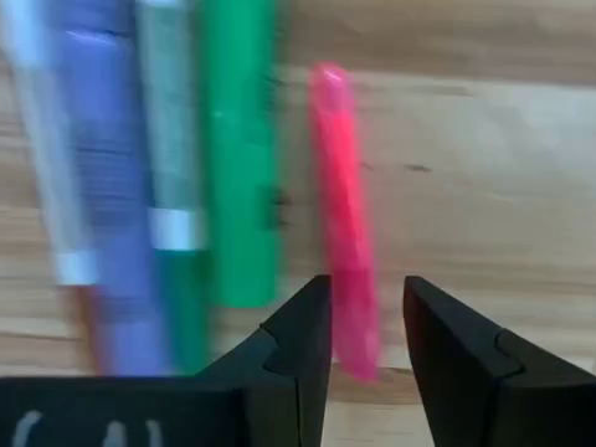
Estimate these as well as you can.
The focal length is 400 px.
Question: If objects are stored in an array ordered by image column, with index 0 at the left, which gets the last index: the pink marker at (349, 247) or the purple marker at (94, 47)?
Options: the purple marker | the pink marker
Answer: the pink marker

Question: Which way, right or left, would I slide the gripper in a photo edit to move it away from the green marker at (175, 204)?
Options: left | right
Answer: right

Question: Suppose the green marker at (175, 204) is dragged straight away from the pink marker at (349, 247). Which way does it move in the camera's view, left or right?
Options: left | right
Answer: left

